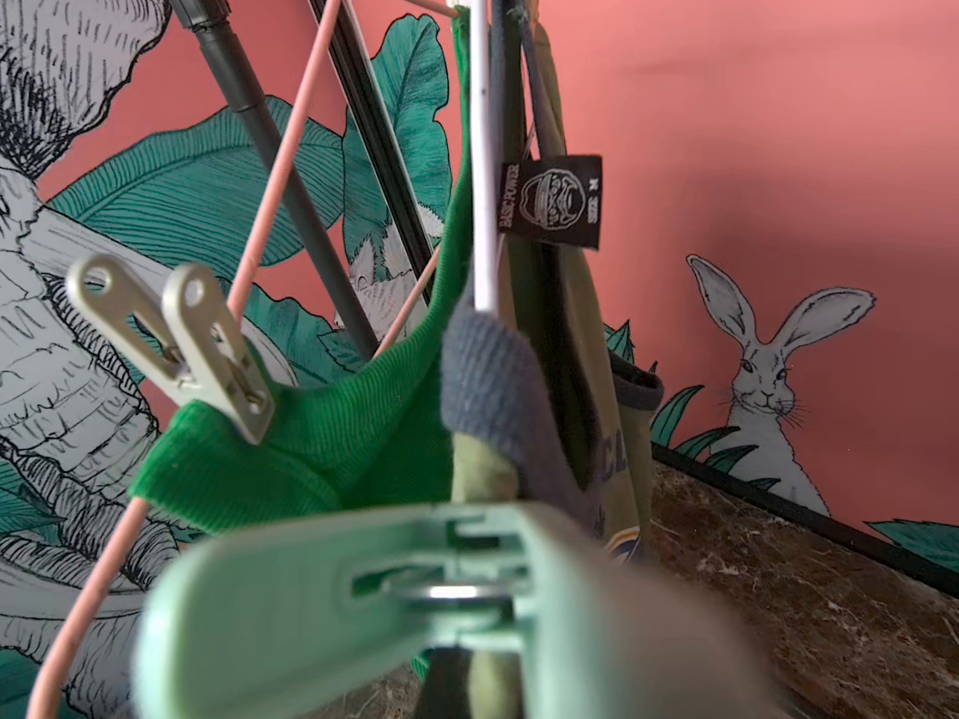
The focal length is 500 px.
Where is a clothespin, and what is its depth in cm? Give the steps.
Pixel: (199, 365)
Opposite edges: (146, 375), (222, 294)
Size in pixels = sqrt((222 - 146)^2 + (375 - 294)^2) = 111 px
Actual size: about 2.8 cm
Distance = focal length * actual size / size in pixels = 500 * 2.8 / 111 = 12.6 cm
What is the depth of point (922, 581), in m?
0.500
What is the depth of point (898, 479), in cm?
50.9
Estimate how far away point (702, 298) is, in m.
0.550
